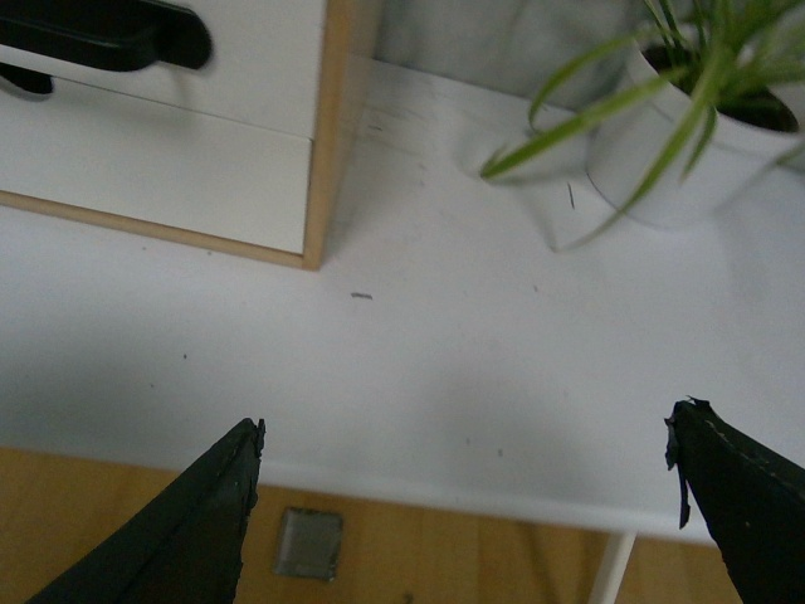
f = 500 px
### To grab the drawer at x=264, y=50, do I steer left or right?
left

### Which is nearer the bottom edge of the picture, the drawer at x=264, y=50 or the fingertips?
the fingertips

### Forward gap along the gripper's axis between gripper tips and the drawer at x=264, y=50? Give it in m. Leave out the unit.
0.197

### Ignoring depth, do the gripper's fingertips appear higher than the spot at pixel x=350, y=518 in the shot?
yes

